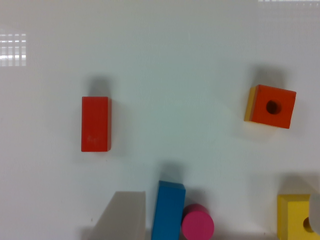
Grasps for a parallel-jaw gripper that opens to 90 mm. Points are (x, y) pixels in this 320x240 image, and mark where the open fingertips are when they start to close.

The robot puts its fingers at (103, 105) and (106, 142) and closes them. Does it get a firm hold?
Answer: No

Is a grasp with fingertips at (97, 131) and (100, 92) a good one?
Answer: No

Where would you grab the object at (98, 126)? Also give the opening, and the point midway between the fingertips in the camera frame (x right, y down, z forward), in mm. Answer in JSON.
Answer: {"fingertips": [[76, 123], [120, 124]], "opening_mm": 51, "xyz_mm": [-71, 6, 350]}

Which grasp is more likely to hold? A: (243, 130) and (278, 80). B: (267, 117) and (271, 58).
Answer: A

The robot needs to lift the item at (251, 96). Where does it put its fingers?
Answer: [[238, 102], [294, 112]]

